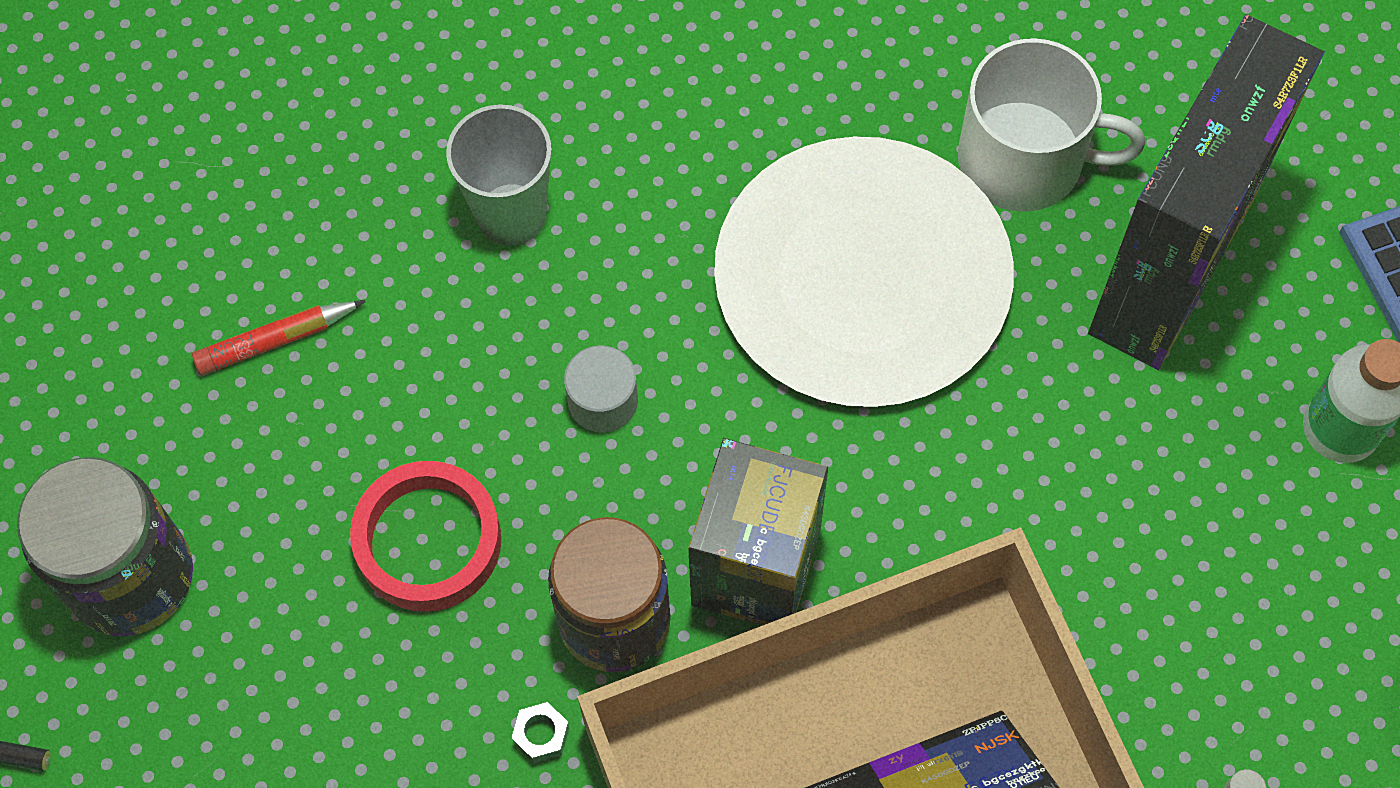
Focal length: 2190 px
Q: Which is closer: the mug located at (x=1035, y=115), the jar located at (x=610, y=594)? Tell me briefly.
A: Closer: the jar
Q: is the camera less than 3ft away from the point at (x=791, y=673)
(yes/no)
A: no
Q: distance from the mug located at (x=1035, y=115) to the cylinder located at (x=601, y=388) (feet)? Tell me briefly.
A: Around 1.3ft.
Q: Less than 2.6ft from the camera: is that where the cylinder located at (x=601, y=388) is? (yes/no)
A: no
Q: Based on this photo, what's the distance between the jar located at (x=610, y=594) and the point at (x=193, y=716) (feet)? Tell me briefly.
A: Approximately 1.0ft.
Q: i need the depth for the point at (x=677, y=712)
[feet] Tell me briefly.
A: 4.7ft, roughly.
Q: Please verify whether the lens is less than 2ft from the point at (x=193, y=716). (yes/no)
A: no
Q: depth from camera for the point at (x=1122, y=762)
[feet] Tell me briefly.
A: 4.4ft.
